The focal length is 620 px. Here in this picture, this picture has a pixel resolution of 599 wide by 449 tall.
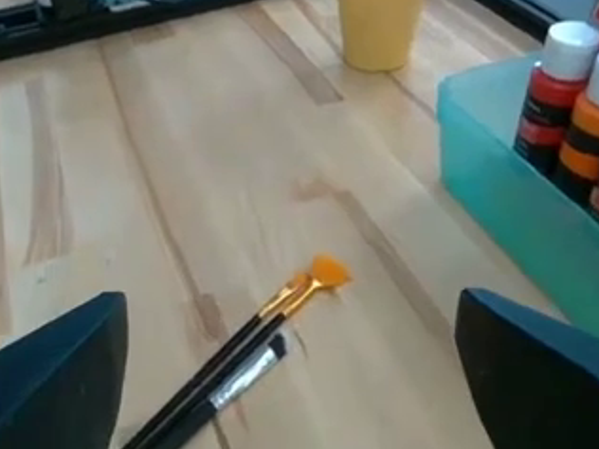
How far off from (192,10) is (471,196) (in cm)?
35.9

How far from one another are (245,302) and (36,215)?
0.532 ft

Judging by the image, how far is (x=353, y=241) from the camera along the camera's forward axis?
1.223 feet

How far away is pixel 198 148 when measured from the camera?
44.3cm

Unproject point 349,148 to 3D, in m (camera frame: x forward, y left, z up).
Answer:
(0.437, -0.034, 0.053)

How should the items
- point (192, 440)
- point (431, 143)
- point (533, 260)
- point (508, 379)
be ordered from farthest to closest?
1. point (431, 143)
2. point (533, 260)
3. point (192, 440)
4. point (508, 379)

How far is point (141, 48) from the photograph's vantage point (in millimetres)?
557

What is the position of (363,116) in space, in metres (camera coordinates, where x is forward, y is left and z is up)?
(0.466, -0.046, 0.081)

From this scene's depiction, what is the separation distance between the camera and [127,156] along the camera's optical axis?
44.0 cm

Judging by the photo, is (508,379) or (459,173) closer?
(508,379)

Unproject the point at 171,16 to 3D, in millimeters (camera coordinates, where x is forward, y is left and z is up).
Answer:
(593, 126, 204)

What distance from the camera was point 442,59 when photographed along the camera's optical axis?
52.1 centimetres

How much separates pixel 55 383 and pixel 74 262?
312 mm

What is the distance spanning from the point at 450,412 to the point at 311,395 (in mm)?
64

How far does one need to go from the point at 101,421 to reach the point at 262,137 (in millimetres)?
372

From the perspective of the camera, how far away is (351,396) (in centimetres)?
29.8

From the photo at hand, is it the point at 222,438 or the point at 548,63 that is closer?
the point at 222,438

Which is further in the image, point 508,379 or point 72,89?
point 72,89

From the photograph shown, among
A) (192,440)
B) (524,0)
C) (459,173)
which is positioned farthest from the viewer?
(524,0)

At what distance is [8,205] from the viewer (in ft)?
1.324

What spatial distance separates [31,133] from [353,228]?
10.46 inches

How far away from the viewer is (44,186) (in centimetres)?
41.7

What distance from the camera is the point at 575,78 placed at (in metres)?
0.341
